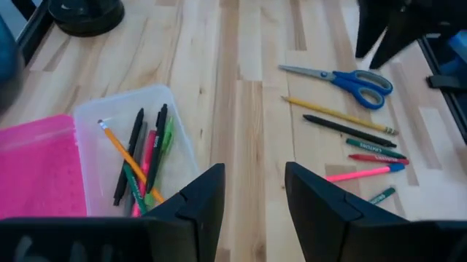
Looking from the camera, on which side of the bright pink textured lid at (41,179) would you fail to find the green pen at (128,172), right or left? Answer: left
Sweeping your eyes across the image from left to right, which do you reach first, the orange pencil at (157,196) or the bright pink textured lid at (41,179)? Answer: the bright pink textured lid
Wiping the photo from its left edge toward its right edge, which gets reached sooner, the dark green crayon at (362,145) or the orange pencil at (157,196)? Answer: the orange pencil
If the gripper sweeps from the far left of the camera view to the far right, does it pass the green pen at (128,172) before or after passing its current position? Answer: before
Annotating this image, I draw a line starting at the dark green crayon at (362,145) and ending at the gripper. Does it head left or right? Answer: left
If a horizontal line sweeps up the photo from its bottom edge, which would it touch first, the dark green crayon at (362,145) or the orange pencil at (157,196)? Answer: the orange pencil
